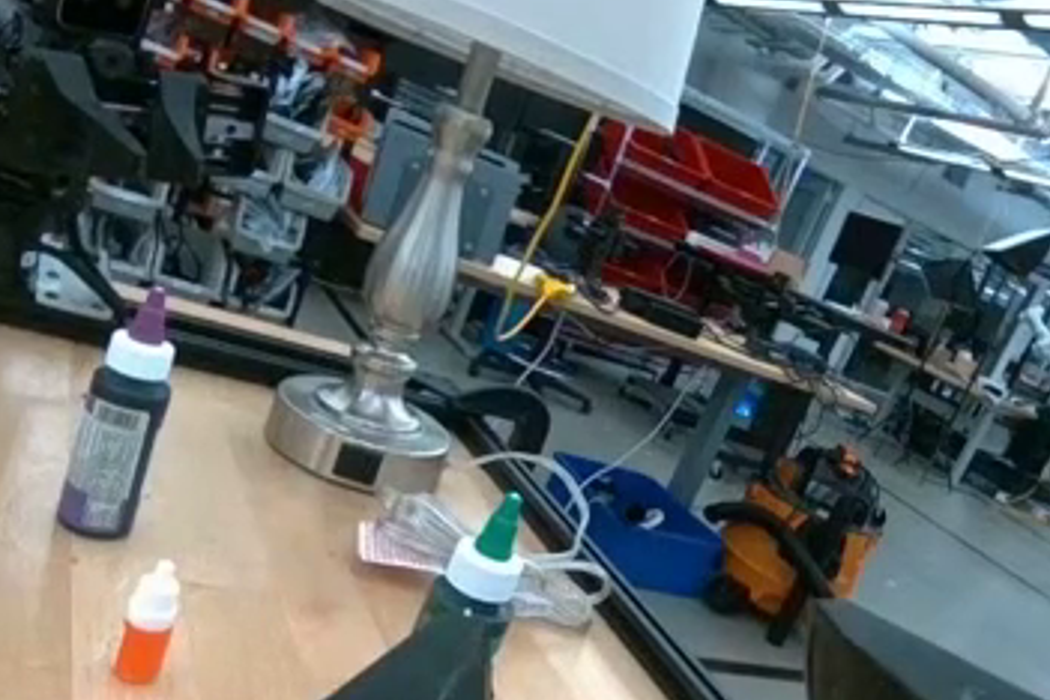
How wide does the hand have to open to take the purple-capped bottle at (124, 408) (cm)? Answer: 3.3 centimeters
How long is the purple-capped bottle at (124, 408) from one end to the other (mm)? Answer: 118 millimeters
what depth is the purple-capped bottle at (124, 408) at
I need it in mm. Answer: 430 millimeters
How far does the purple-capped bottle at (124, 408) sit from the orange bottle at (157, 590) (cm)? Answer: 11.0 centimeters
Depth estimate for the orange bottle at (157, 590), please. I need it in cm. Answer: 36.1 centimeters
